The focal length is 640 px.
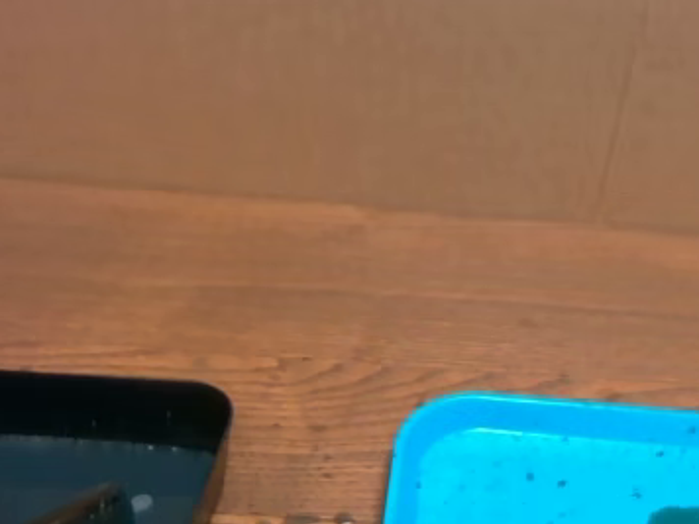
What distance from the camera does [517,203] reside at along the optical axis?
1.952 feet

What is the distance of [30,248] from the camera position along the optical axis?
0.532m

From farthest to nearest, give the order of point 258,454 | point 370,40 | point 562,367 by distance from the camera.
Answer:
1. point 370,40
2. point 562,367
3. point 258,454

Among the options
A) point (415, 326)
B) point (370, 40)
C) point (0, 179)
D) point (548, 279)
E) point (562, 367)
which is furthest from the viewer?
point (0, 179)

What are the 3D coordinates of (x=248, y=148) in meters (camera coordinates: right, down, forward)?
(-0.089, -0.102, 0.605)

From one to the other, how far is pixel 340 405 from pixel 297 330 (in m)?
0.082

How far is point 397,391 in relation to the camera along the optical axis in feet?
1.234

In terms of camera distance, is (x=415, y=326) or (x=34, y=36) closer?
(x=415, y=326)

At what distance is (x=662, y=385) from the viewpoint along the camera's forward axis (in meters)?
0.377

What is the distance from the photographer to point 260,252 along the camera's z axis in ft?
1.743

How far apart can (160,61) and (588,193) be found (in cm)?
39.7

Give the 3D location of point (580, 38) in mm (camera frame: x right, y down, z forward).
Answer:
(194, -189, 524)

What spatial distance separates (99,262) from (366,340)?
0.734 ft

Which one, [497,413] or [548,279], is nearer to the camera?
[497,413]

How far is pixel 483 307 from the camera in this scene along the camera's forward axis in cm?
46.0

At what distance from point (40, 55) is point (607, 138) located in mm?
497

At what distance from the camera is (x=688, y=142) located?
1.795ft

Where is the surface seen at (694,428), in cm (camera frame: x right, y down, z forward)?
(19.1, 9.3, 32.7)

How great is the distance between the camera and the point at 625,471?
309 mm

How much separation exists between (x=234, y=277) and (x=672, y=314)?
33.1 centimetres

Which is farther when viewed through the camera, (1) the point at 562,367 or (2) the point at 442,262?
(2) the point at 442,262

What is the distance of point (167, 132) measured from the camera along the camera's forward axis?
0.609m

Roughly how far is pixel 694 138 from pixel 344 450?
0.434 metres
